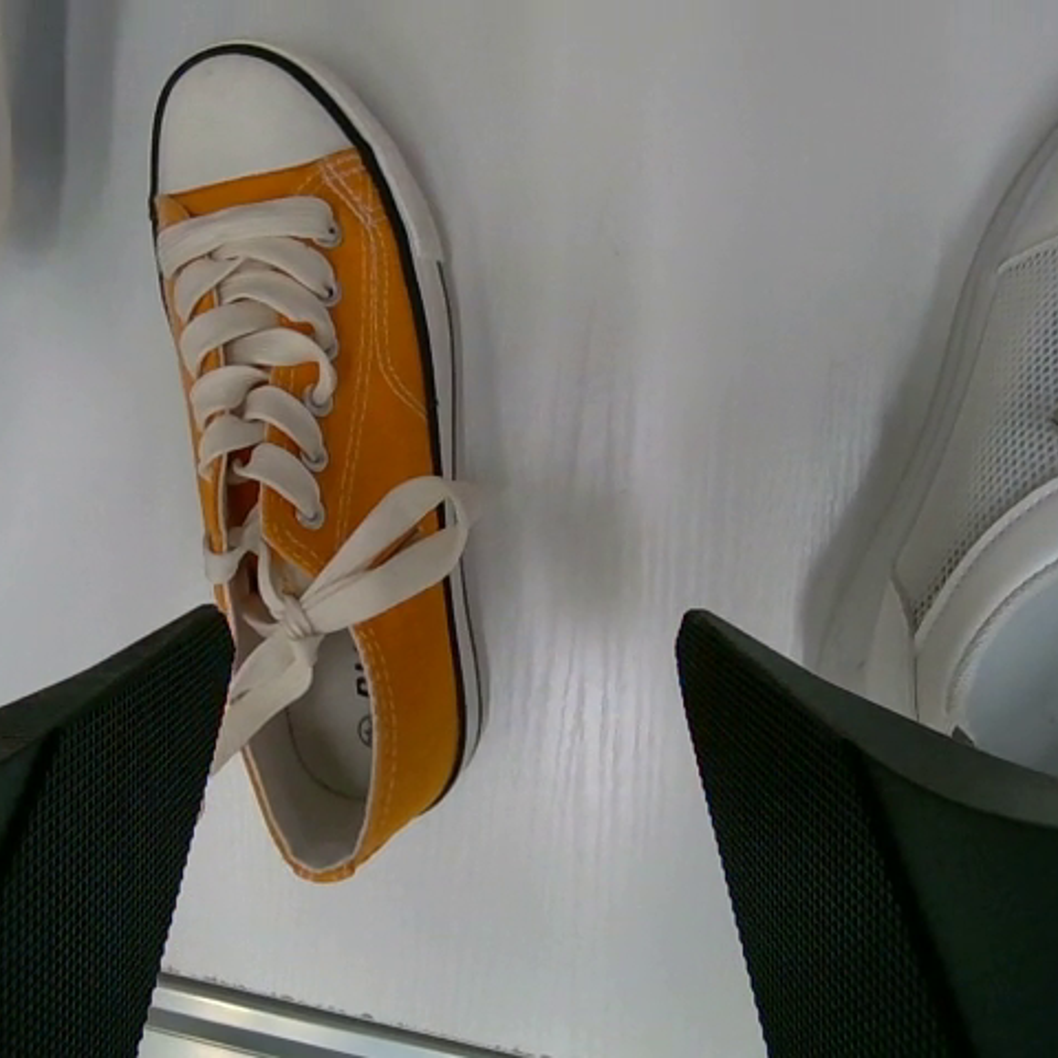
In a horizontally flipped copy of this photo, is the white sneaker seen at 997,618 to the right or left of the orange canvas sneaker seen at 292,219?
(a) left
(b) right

(a) left

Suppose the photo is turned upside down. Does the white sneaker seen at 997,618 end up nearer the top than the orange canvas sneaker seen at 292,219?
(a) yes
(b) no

(a) yes

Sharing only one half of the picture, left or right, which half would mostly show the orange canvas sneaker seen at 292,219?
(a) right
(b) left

(b) left

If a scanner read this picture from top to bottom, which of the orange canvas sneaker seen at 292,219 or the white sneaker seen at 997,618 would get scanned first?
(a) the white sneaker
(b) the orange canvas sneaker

(b) the orange canvas sneaker

